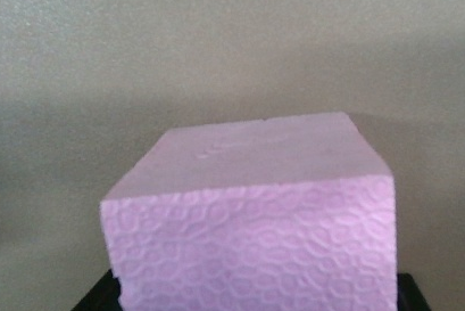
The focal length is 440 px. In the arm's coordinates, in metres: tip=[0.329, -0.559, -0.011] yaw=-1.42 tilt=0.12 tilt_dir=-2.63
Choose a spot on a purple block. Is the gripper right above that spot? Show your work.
Purple block: pixel (251, 237)
Where the gripper would land: (261, 296)
Error right in the picture: about 0.001 m
Error up in the picture: about 0.053 m
Picture right, in the arm's axes = (cos(yaw), sin(yaw)) = (cos(-1.42), sin(-1.42)) = (0.150, -0.989)
Picture up, in the arm's axes = (-sin(yaw), cos(yaw)) = (0.989, 0.150)
Move = error right * picture right + error up * picture up = 0.001 * (0.150, -0.989) + 0.053 * (0.989, 0.150) = (0.053, 0.007) m
Goal = tip + move = (0.329, -0.559) + (0.053, 0.007) = (0.382, -0.552) m
Distance to move = sqrt(0.053^2 + 0.007^2) = 0.053 m
Lined up (within 0.02 m)? 0.053 >= 0.02, so no
